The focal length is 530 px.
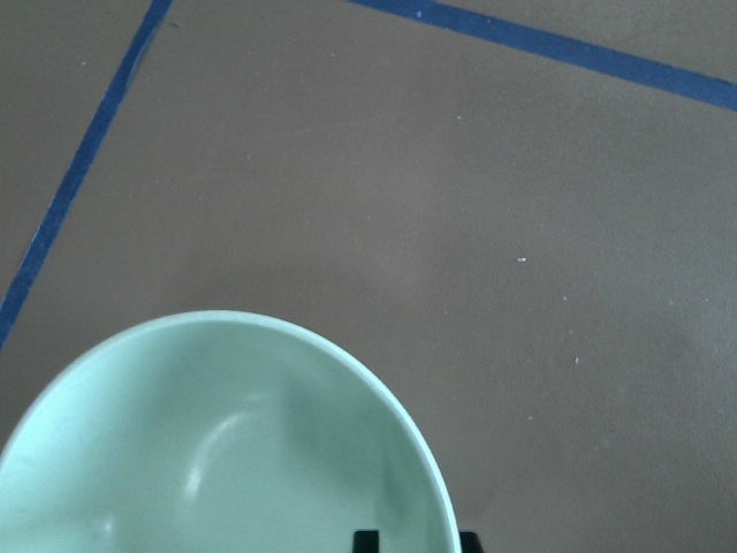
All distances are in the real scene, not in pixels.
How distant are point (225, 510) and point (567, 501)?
11.8 centimetres

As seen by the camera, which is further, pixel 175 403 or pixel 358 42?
pixel 358 42

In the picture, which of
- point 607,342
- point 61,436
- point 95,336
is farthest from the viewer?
point 95,336

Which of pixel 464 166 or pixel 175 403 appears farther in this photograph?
pixel 464 166

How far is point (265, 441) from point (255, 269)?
0.213ft

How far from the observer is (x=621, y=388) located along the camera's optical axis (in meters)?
0.180

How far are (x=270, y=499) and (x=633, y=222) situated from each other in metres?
0.162

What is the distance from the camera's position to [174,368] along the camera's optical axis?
0.172 meters

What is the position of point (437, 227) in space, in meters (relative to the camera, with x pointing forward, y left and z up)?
(0.199, -0.025, 0.018)

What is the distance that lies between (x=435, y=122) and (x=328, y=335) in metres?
0.092

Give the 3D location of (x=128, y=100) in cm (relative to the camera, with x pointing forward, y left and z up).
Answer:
(23.1, 10.5, 7.6)

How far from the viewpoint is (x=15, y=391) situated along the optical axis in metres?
0.216

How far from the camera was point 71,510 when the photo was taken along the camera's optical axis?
168mm

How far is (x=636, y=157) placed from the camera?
192mm

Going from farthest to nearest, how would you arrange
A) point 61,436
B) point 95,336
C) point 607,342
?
point 95,336 → point 607,342 → point 61,436

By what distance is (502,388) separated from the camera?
0.608 ft

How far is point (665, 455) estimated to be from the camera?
174 mm

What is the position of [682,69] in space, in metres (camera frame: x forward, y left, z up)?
(0.194, -0.114, 0.075)

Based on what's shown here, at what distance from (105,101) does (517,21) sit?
17.7 cm

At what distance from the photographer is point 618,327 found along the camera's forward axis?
0.183 metres

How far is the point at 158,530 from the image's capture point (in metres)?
0.185

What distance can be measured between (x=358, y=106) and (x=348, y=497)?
0.148 m

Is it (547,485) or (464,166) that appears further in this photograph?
(464,166)
